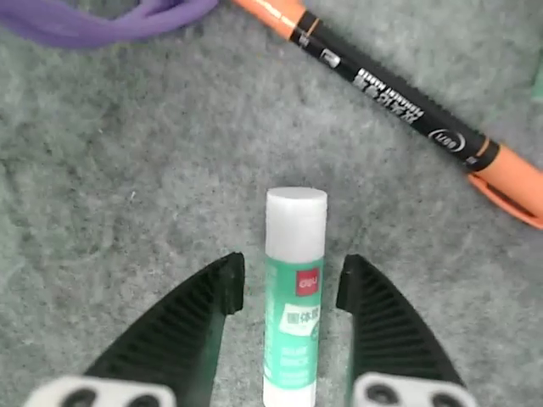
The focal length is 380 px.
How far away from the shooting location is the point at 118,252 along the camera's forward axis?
143mm

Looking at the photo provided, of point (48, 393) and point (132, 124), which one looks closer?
point (48, 393)

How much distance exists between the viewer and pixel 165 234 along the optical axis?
0.141 metres

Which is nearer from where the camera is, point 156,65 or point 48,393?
point 48,393

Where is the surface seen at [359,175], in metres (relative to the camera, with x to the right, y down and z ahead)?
(0.028, -0.010, 0.136)

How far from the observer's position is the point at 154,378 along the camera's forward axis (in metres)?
0.078

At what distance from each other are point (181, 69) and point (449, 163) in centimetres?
9.7

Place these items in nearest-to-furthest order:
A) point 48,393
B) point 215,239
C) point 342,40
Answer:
1. point 48,393
2. point 342,40
3. point 215,239

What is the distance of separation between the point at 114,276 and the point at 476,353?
0.142 meters

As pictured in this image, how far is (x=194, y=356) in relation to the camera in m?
0.086

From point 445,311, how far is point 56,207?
150 mm

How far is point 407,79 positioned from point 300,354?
100 mm

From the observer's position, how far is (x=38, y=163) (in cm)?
13.6

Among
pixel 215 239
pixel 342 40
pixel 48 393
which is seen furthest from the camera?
pixel 215 239

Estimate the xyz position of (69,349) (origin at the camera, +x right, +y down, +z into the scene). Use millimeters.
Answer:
(-83, 58, 151)

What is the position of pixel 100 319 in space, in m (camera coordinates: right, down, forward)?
(-0.069, 0.045, 0.148)

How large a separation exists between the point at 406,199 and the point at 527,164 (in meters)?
0.039

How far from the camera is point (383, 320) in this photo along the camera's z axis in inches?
3.88

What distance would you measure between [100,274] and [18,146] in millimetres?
54

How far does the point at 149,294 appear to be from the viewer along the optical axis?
146 mm

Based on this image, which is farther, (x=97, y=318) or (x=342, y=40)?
(x=97, y=318)

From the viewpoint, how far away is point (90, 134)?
0.134 meters

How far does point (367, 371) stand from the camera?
82 millimetres
